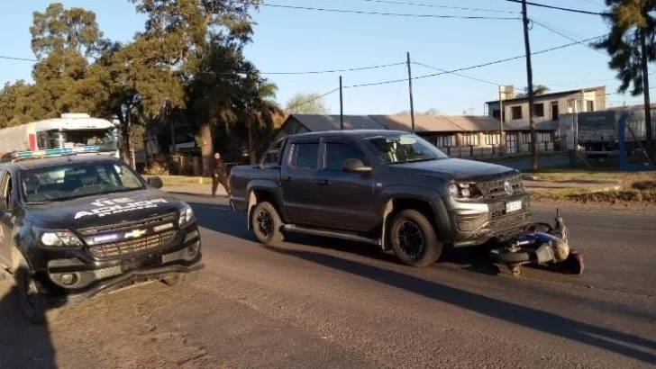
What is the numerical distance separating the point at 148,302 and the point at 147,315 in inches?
20.3

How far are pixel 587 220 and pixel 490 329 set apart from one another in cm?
737

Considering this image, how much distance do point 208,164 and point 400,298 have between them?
118 ft

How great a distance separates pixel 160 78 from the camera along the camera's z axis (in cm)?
3850

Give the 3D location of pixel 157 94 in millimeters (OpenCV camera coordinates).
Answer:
(-10557, -5543, 37844)

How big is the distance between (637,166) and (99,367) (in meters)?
22.4

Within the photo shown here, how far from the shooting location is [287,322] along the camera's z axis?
5.85 meters

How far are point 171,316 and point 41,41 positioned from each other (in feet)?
174

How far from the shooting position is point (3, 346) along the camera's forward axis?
18.9 ft

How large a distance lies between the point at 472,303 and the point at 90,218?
13.0 ft

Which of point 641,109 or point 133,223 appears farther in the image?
point 641,109

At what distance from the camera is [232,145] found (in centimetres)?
4753

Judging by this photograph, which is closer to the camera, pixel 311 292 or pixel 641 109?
pixel 311 292

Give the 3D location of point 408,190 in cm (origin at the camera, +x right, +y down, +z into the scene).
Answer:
(100, 7, 760)

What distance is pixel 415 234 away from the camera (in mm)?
7727

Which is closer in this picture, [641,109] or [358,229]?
[358,229]

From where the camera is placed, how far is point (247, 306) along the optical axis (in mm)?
6492

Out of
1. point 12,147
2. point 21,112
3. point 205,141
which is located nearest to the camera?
point 12,147

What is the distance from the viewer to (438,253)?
24.8 ft

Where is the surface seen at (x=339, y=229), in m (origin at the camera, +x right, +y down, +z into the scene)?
(0.16, 0.64, 8.78)

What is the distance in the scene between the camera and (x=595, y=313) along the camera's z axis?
563 cm

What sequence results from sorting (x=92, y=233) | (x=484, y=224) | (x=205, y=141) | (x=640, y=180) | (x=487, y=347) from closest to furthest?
1. (x=487, y=347)
2. (x=92, y=233)
3. (x=484, y=224)
4. (x=640, y=180)
5. (x=205, y=141)

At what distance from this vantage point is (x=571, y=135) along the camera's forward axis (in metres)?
34.0
